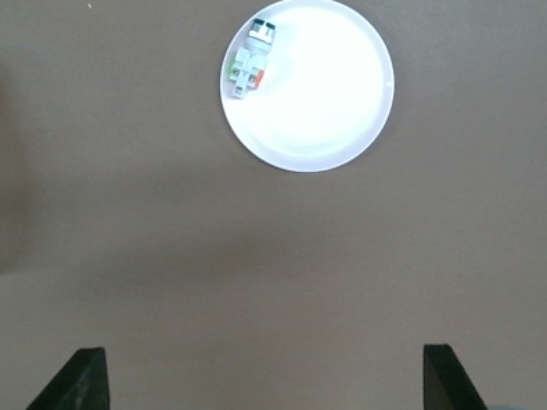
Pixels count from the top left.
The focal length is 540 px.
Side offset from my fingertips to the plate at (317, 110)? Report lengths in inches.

Roughly 1.3 in to the right for the plate at (317, 110).

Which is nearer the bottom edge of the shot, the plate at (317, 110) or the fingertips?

The fingertips are closer to the bottom edge than the plate at (317, 110).

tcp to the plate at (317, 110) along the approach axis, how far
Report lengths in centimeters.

Estimated 43.4 cm.

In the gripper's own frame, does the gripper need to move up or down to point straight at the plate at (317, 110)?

In the end effector's frame, pointing straight at the plate at (317, 110) requires the gripper to move up.

